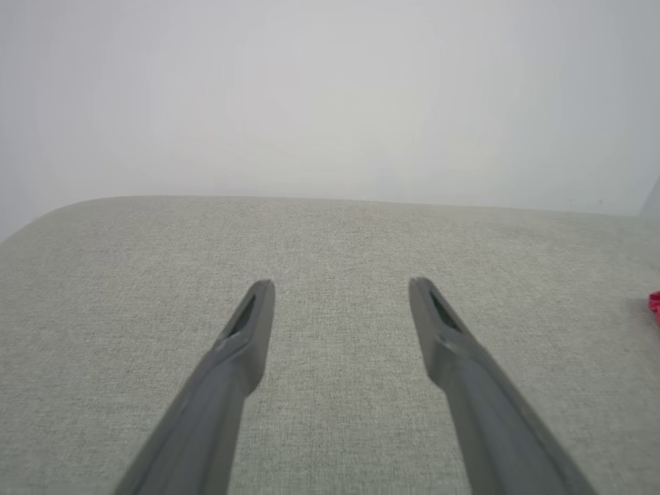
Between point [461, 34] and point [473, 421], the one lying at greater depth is point [461, 34].
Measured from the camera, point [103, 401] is twenty centimetres away.
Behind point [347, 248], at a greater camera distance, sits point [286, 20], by fourteen centimetres.
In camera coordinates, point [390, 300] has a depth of twenty-seven centimetres.
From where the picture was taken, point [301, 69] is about fifty-one centimetres away.
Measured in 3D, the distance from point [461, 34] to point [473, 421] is fifty-eight centimetres.
